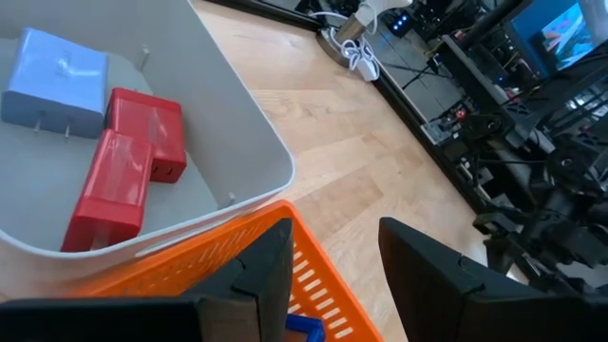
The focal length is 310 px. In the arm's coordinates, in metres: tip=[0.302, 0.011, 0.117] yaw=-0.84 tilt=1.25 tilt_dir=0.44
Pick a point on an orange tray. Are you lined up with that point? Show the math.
Orange tray: at (161, 275)
Where the gripper would land if lowered straight down: (181, 324)
Gap right in the picture: about -0.029 m
Gap up in the picture: about 0.007 m
Picture right, in the arm's axes = (cos(yaw), sin(yaw)) = (cos(-0.84), sin(-0.84)) = (0.667, -0.745)
Picture up, in the arm's axes = (-sin(yaw), cos(yaw)) = (0.745, 0.667)
Move = gap right * picture right + gap up * picture up = -0.029 * (0.667, -0.745) + 0.007 * (0.745, 0.667) = (-0.014, 0.026) m
Target = tip + move = (0.302, 0.011) + (-0.014, 0.026) = (0.288, 0.037) m
Length of the move = sqrt((-0.014)^2 + 0.026^2) = 0.030 m
Lined up (within 0.02 m)? 0.030 >= 0.02, so no
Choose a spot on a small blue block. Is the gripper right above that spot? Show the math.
Small blue block: at (53, 94)
Where the gripper would land if lowered straight down: (181, 324)
Gap right in the picture: about -0.118 m
Gap up in the picture: about 0.093 m
Picture right, in the arm's axes = (cos(yaw), sin(yaw)) = (cos(-0.84), sin(-0.84)) = (0.667, -0.745)
Picture up, in the arm's axes = (-sin(yaw), cos(yaw)) = (0.745, 0.667)
Move = gap right * picture right + gap up * picture up = -0.118 * (0.667, -0.745) + 0.093 * (0.745, 0.667) = (-0.009, 0.150) m
Target = tip + move = (0.302, 0.011) + (-0.009, 0.150) = (0.293, 0.161) m
Length of the move = sqrt((-0.009)^2 + 0.150^2) = 0.150 m
Lined up (within 0.02 m)? 0.150 >= 0.02, so no
